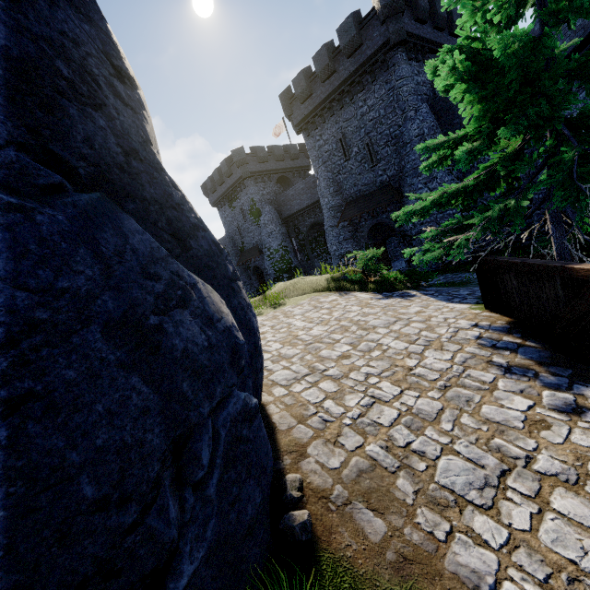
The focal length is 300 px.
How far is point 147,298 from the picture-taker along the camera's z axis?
5.15 feet

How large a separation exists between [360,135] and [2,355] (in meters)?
24.9

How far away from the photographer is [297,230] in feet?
117

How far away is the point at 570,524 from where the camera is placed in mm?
2422

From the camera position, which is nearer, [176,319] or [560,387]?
[176,319]

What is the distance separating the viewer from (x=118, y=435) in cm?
109

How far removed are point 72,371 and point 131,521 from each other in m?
0.60

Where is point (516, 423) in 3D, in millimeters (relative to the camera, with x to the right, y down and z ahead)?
(2570, 1491, 3420)

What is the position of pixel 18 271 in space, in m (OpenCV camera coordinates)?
(-0.95, -0.08, 1.02)

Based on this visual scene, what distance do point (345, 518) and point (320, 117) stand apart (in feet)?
87.7

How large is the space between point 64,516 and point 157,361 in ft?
2.08

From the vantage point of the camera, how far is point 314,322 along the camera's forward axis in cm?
770

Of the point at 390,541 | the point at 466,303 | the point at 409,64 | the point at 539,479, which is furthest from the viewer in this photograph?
the point at 409,64

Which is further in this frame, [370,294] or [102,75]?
[370,294]

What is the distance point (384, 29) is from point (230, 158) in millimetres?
21530

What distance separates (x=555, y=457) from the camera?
2.95 meters

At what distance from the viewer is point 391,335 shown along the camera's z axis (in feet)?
19.8

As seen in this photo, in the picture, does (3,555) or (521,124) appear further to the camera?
(521,124)

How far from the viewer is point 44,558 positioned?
34.3 inches

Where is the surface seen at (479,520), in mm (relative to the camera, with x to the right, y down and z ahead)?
(1623, 1979, 2590)

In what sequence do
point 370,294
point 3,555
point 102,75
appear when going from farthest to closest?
point 370,294
point 102,75
point 3,555

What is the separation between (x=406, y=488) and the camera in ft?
9.64

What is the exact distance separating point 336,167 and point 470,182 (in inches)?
781
